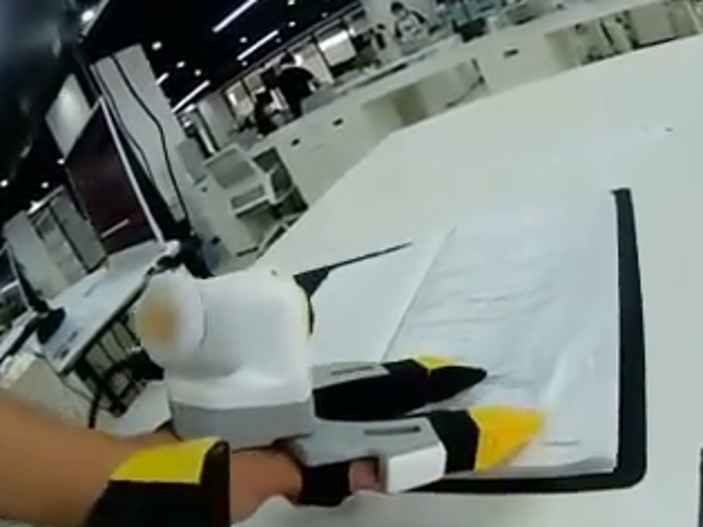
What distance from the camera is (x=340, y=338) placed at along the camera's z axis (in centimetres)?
45.2

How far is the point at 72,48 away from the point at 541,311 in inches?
32.90

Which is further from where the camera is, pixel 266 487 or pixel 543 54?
pixel 543 54

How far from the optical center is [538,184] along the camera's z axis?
522 millimetres

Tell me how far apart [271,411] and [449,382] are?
0.134 meters

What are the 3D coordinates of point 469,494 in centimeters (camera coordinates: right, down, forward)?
(6.1, 13.1, 23.6)

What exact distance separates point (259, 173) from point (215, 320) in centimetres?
331.9

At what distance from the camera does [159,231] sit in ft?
2.134

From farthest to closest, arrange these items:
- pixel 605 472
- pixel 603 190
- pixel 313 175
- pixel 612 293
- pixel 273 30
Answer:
pixel 273 30, pixel 313 175, pixel 603 190, pixel 612 293, pixel 605 472

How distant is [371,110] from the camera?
2.831 m

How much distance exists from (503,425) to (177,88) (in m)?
6.260

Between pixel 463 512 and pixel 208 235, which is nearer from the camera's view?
pixel 463 512

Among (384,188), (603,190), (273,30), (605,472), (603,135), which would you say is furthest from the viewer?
(273,30)

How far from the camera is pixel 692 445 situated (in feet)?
0.575

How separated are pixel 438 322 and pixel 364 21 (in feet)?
20.002

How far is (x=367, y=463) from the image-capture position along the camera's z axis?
0.685ft

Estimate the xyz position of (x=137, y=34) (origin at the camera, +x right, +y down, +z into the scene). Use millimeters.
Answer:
(-2566, -2489, 4510)

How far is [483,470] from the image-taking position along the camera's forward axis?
0.238 m

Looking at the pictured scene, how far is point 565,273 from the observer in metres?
0.339

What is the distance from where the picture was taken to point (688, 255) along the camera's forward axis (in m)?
0.282

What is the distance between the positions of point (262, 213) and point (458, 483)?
11.570ft

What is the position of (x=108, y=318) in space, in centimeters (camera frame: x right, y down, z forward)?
(-34.4, 7.6, 59.4)

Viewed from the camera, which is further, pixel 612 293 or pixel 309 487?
pixel 612 293
